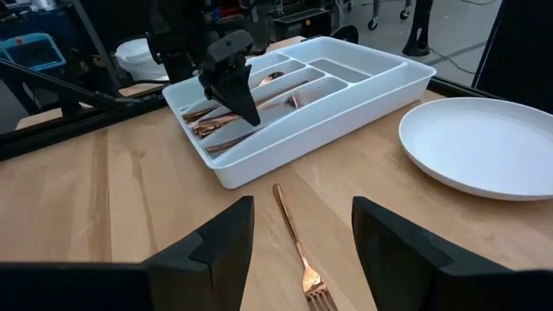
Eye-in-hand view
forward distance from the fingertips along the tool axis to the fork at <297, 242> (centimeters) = 13.9
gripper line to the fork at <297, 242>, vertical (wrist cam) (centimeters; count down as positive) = +12.5
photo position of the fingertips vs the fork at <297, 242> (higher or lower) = higher
